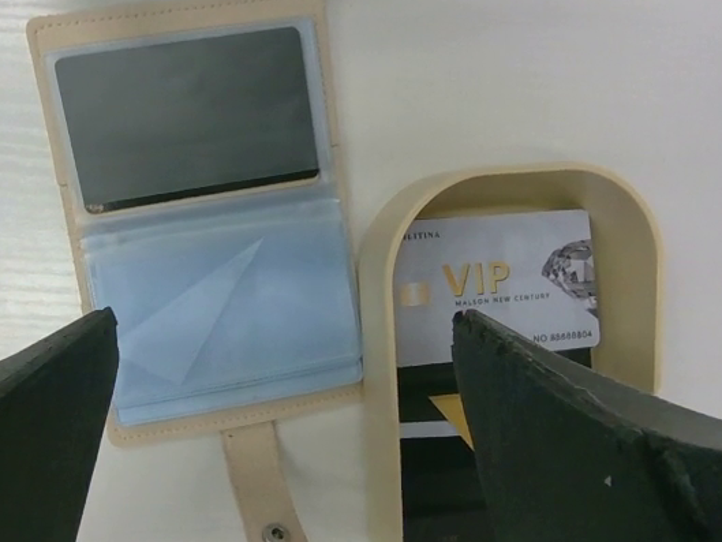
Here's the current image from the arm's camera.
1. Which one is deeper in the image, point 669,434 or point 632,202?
Point 632,202.
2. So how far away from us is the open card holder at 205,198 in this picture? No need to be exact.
22 centimetres.
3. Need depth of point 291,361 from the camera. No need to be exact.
23 centimetres.
